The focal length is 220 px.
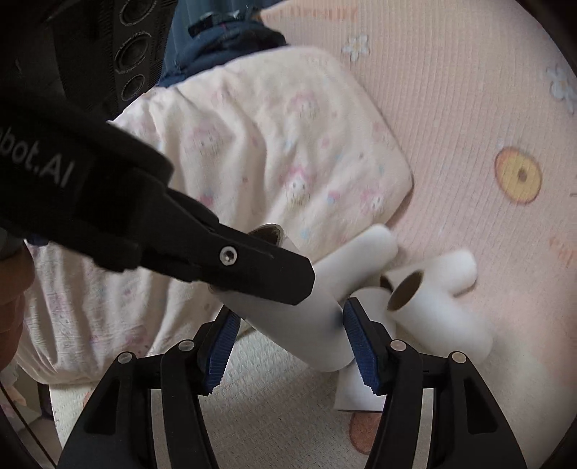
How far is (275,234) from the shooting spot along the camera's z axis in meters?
0.084

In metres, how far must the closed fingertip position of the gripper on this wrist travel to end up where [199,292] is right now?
0.080

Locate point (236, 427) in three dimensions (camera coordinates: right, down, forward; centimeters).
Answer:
(-4.1, 14.0, 12.2)

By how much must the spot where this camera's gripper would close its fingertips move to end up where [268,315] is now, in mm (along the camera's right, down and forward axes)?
(-10, -7, -42)

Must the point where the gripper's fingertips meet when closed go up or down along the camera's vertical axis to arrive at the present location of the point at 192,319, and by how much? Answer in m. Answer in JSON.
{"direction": "down", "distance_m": 0.025}

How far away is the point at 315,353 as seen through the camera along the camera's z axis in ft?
0.362

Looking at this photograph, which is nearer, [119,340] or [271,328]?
[271,328]

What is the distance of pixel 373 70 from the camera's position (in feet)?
0.730

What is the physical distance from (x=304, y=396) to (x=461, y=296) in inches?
6.32

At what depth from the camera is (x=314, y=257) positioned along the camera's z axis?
7.60 inches

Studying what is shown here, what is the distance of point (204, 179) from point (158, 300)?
0.106m

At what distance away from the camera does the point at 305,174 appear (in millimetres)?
205

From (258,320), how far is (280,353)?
9.9 centimetres

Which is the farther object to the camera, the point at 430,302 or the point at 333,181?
the point at 333,181

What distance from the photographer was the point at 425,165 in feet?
0.728

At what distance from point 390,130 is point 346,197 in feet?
0.435

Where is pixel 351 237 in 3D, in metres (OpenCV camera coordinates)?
(0.058, -0.005, 0.206)

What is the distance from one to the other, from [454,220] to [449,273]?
8.2 centimetres

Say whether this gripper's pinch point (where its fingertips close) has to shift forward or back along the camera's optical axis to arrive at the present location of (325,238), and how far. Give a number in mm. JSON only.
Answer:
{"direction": "forward", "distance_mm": 68}

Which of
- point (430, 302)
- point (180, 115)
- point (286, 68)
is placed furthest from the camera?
point (286, 68)

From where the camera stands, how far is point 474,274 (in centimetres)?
14.8

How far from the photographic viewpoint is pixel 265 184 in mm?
199

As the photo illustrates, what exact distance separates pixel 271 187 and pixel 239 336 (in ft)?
0.452

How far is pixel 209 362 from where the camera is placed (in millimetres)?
67

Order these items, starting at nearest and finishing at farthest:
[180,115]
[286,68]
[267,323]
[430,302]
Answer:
1. [267,323]
2. [430,302]
3. [180,115]
4. [286,68]

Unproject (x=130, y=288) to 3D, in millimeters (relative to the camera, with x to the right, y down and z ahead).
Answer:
(-125, 35, 138)

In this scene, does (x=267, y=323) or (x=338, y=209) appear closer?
(x=267, y=323)
